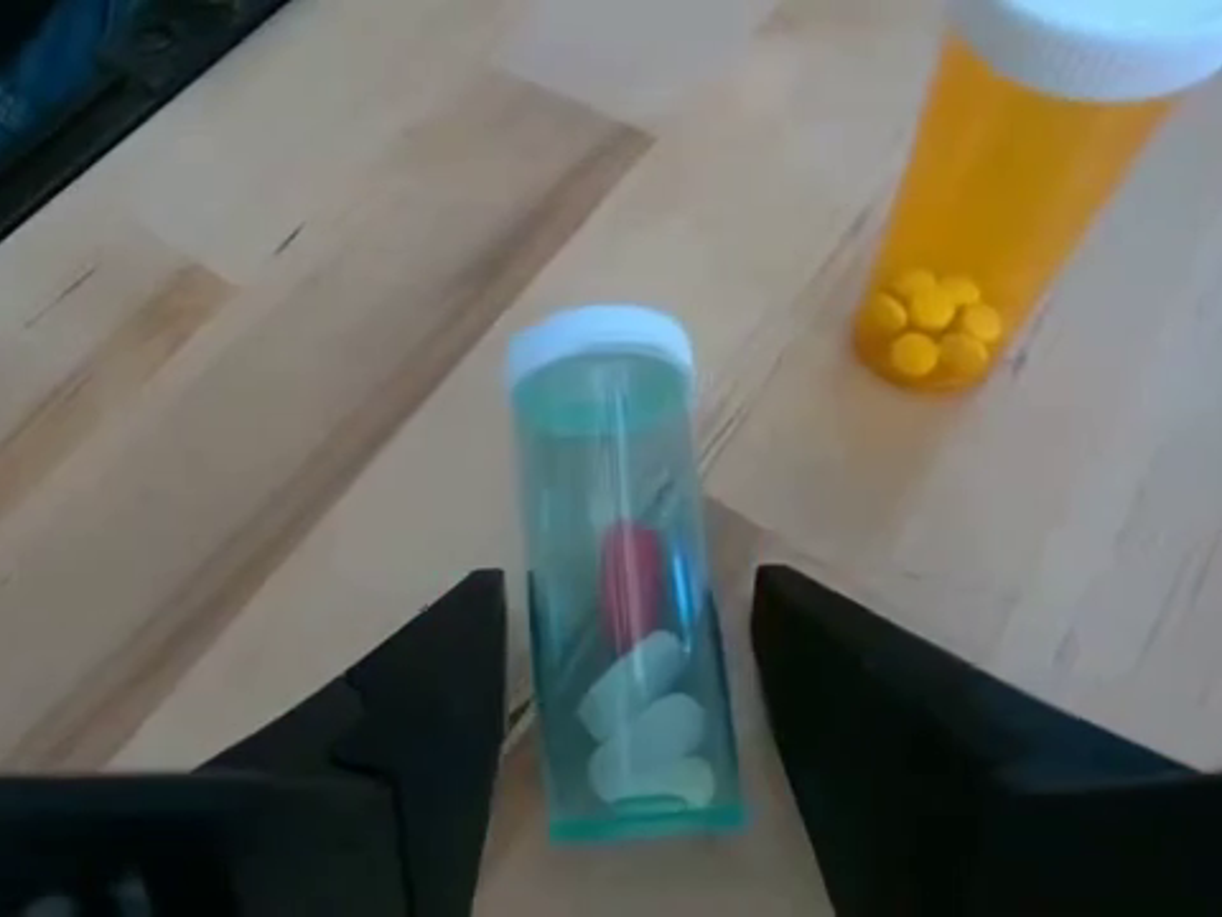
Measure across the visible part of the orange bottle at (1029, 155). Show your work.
Actual size ≈ 2.3 cm
Endpoints: (932, 81), (1098, 208)
Apparent size = √((1098 - 932)² + (208 - 81)²) = 209 px
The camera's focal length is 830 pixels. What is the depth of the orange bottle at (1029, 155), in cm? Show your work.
Distance from the camera = focal length · actual size / apparent size = 830 · 2.3 / 209 = 9.1 cm
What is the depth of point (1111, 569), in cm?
11.0
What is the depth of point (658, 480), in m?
0.10
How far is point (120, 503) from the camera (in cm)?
12.9
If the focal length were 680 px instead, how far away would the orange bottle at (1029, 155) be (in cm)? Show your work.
Distance from the camera = focal length · actual size / apparent size = 680 · 2.3 / 209 = 7.5 cm
